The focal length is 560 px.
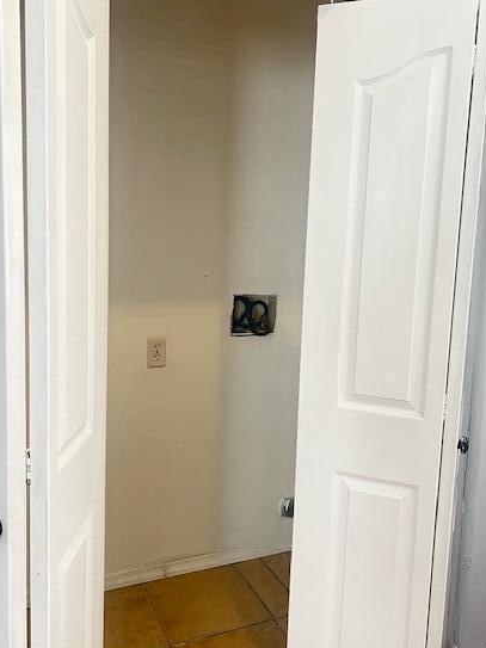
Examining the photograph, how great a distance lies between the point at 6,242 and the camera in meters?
0.91

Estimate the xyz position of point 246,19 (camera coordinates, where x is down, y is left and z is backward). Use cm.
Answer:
(-122, -1, -224)

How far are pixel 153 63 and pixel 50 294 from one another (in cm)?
147

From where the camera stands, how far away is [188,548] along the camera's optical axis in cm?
246

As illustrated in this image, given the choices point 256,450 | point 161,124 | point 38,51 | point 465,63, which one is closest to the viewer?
point 38,51

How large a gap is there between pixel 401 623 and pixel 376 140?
4.13 feet

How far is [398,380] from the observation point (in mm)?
1430

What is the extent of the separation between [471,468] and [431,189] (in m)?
0.92

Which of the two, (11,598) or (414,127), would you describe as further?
(414,127)

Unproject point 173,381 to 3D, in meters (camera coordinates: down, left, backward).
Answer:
(0.23, 0.28, -2.30)

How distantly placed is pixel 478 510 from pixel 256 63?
6.08 feet

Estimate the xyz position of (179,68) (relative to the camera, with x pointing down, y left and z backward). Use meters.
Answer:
(-0.98, 0.24, -2.13)

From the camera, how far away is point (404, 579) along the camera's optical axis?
4.89ft

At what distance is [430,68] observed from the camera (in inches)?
52.1

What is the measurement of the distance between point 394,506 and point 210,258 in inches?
48.4

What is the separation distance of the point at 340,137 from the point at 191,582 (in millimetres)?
1921

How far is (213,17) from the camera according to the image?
2.17m

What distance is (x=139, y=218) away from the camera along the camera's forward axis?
84.6 inches

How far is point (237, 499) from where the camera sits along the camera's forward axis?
8.33 ft

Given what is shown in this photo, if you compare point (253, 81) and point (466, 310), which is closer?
point (466, 310)

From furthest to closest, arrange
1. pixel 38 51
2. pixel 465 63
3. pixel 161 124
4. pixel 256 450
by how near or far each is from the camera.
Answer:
pixel 256 450 → pixel 161 124 → pixel 465 63 → pixel 38 51

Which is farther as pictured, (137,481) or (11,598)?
(137,481)

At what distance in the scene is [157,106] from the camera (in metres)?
2.12
